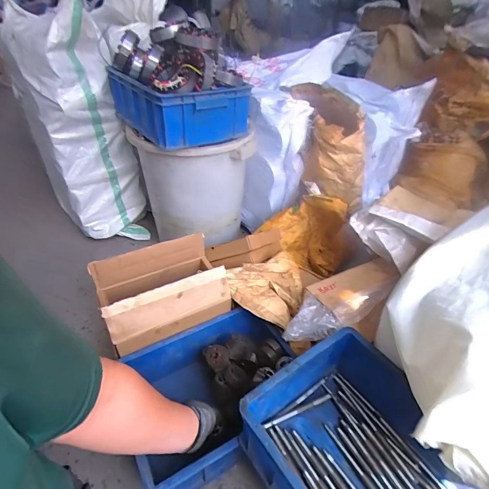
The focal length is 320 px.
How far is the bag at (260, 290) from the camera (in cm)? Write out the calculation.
Edges: (283, 251), (283, 329)
Physical size ≈ 21.1 cm
Size in the image = 329 − 251 = 78 px
Depth = focal length × physical size / size in the image = 320 × 21.1 / 78 = 86.6 cm
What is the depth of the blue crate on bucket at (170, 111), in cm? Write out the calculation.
Edges: (113, 99), (248, 116)
Physical size ≈ 42.1 cm
Size in the image = √((248 − 113)² + (116 − 99)²) = 136 px
Depth = focal length × physical size / size in the image = 320 × 42.1 / 136 = 99.1 cm
